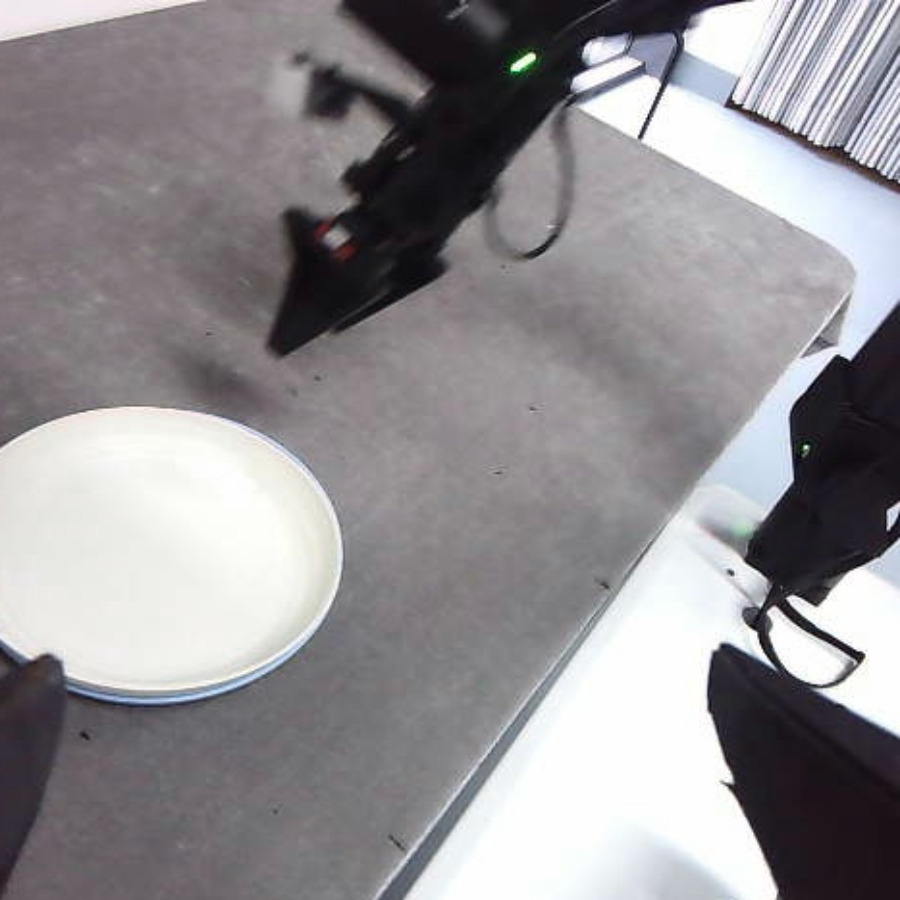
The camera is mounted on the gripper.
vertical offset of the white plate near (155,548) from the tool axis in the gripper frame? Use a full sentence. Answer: The up/down move of the end effector in its own frame that lines it up with the white plate near (155,548) is 0.152 meters down.
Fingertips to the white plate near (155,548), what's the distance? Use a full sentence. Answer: The Euclidean distance from the gripper fingertips to the white plate near (155,548) is 0.406 meters.
